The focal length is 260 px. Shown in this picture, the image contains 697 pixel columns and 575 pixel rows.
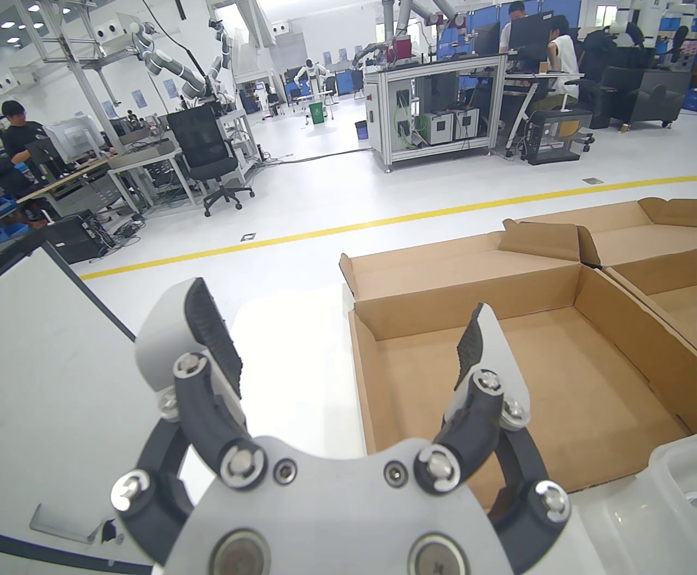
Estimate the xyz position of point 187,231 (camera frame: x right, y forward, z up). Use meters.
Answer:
(-1.544, 2.615, 0.605)

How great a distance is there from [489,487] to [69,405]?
0.57 meters

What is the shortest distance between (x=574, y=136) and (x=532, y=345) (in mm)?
3373

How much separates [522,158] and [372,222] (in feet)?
6.29

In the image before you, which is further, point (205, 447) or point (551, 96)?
point (551, 96)

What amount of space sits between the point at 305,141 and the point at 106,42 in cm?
286.2

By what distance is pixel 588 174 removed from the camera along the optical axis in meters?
2.15

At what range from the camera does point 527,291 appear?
13.56 inches

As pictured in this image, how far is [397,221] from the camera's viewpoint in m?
2.05

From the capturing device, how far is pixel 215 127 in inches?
104.07

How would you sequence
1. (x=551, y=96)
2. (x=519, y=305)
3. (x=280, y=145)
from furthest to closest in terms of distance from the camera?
1. (x=280, y=145)
2. (x=551, y=96)
3. (x=519, y=305)

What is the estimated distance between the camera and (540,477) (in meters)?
0.06

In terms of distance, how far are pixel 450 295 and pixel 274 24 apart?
7394mm

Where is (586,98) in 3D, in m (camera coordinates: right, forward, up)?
(2.720, 2.569, 2.111)

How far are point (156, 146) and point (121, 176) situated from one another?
805 millimetres

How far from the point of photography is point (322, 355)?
387mm

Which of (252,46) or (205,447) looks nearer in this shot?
(205,447)

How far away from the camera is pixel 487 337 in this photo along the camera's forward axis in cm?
9.8

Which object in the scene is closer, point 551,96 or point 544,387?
point 544,387

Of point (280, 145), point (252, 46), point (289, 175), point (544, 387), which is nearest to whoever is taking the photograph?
point (544, 387)

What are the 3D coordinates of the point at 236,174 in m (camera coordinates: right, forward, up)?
(-1.278, 3.225, 1.462)

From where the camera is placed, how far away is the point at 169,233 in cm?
265.2

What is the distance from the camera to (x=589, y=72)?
2405mm
